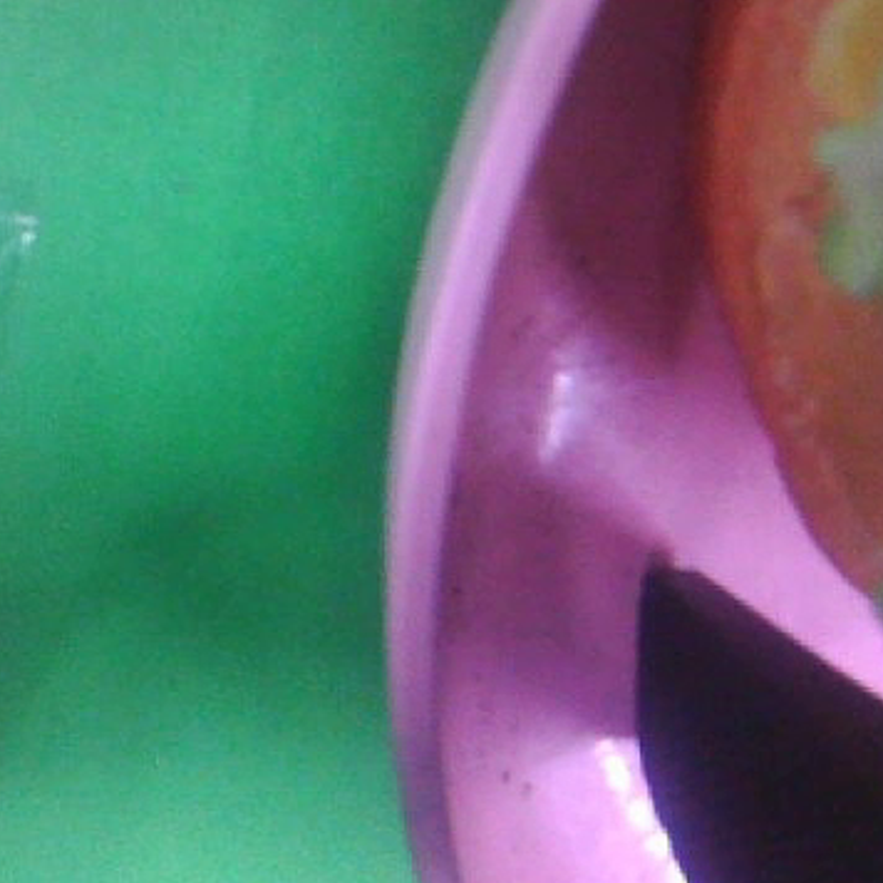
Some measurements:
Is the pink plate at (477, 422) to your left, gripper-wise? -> No
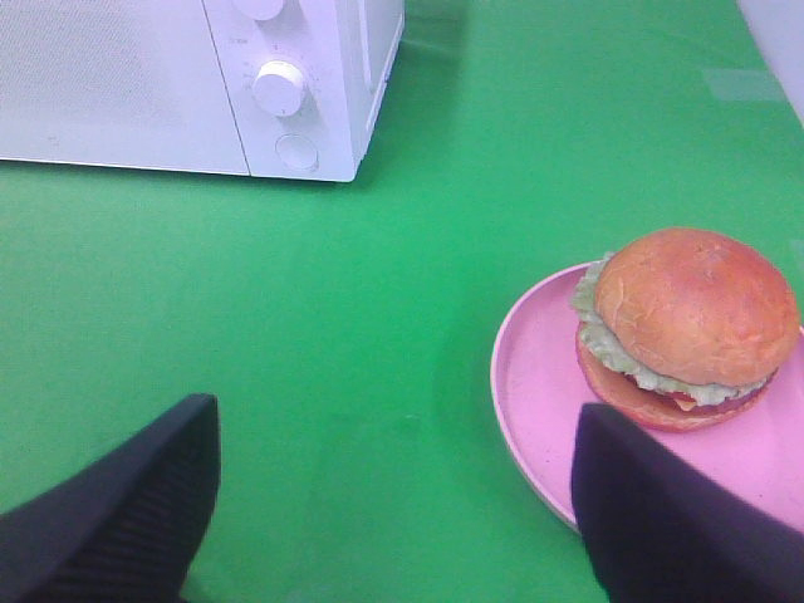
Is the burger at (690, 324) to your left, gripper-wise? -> No
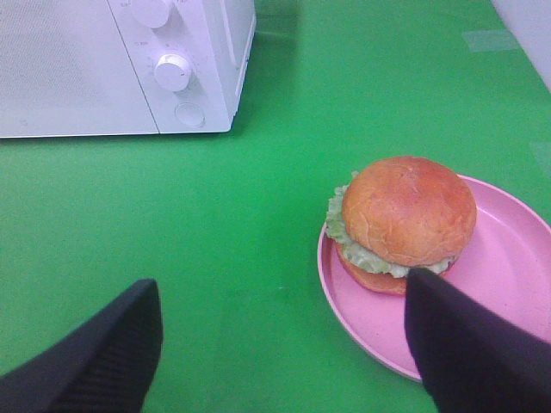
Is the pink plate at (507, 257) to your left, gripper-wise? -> No
